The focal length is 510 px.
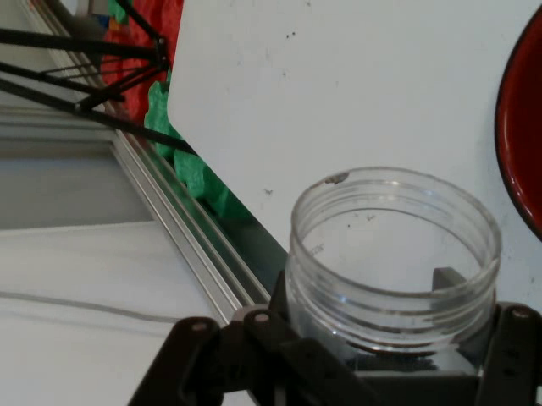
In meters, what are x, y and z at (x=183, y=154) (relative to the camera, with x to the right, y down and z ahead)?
(-0.144, -0.082, 0.844)

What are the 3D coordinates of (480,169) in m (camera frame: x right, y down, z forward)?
(0.138, -0.023, 0.340)

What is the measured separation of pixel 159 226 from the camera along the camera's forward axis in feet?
2.76

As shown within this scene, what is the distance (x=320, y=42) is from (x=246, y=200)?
0.20 metres

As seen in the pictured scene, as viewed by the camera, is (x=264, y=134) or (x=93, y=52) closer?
(x=264, y=134)

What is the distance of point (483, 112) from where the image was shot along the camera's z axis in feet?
1.10

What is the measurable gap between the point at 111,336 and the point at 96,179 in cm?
39.7

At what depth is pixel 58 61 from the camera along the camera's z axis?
1.40 metres

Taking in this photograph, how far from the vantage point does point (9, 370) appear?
0.57 meters

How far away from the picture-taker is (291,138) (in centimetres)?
51.0

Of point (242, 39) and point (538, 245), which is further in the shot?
point (242, 39)

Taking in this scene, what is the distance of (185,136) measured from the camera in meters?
0.71

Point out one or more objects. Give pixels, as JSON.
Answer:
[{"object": "jar", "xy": [393, 254]}]

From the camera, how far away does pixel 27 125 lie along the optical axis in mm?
959

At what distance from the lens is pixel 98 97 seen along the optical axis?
739 mm

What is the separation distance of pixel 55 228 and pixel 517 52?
28.64 inches

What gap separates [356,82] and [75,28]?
143.8cm

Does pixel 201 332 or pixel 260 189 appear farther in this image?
pixel 260 189
